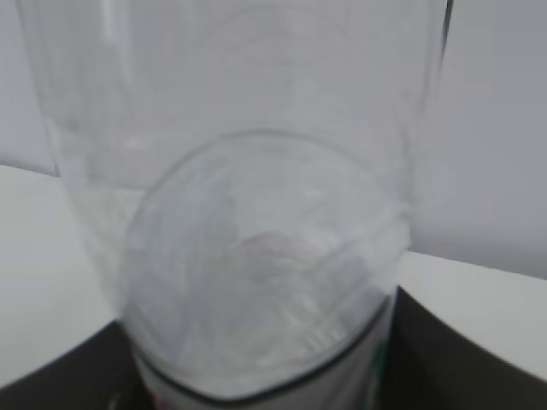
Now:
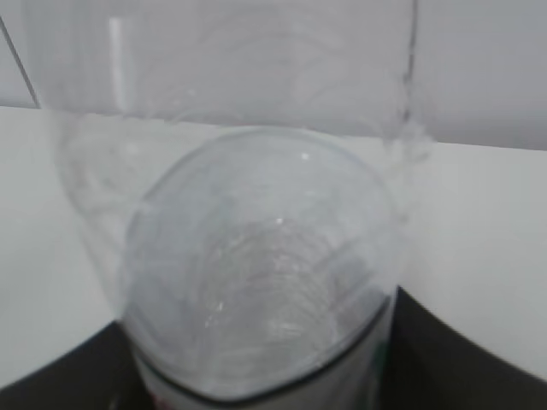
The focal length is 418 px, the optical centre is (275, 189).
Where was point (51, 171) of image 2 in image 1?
[57, 241]
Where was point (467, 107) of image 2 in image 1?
[456, 229]
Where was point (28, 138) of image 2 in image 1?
[39, 204]
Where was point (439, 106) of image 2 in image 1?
[431, 225]
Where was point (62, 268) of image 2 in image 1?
[54, 346]
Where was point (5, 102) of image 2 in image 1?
[22, 164]
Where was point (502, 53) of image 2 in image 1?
[490, 187]
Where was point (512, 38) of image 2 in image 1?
[499, 175]
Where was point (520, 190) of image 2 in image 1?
[503, 317]
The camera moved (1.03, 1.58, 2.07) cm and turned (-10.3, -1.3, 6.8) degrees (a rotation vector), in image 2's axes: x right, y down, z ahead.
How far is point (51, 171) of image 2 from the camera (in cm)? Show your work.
Match in image 1: (57, 241)
Lens distortion: small
Without the rotation = (57, 241) rotated by (10.3, 1.3, -6.8) degrees = (74, 190)
Shift in x = 74 - 51 = 23 px
Pixels from centre = 74 - 275 = -201 px
Depth = (focal length * move right - pixels from centre * move ahead) / shift = (418 * 1.03 - (-201) * 2.07) / 23 = (430.54 - (-416.07)) / 23 = 846.61 / 23 = 36.8 cm
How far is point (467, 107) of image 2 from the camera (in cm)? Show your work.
Match in image 1: (456, 229)
Lens distortion: small
Without the rotation = (456, 229) rotated by (10.3, 1.3, -6.8) degrees = (467, 131)
Shift in y = 131 - 107 = 24 px
Pixels from centre = 131 - 189 = -58 px
Depth = (focal length * move down - pixels from centre * move ahead) / shift = (418 * 1.58 - (-58) * 2.07) / 24 = (660.44 - (-120.06)) / 24 = 780.5 / 24 = 32.5 cm
